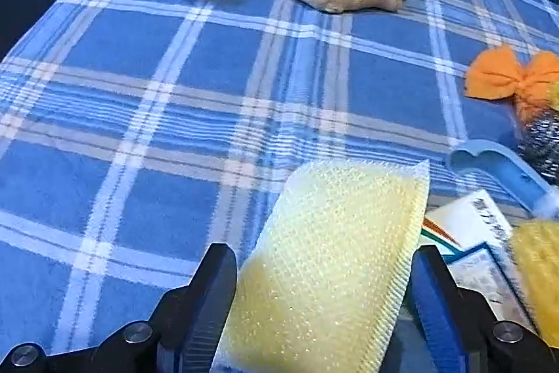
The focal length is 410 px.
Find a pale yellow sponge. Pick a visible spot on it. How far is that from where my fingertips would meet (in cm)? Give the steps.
Where the fingertips would meet: at (326, 254), depth ≈ 13.1 cm
Pale yellow sponge: at (323, 281), depth ≈ 11.7 cm
Ahead = object depth − fingertip depth = 11.7 − 13.1 = -1.4 cm
Right of the fingertips ≈ -0.1 cm
Down from the fingertips ≈ 0.5 cm
Total distance = √(ahead² + right² + down²) = √((-1.4)² + (-0.1)² + 0.5²) = 1.5 cm
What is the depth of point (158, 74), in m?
0.186
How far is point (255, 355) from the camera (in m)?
0.107
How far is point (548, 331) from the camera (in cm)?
10.9
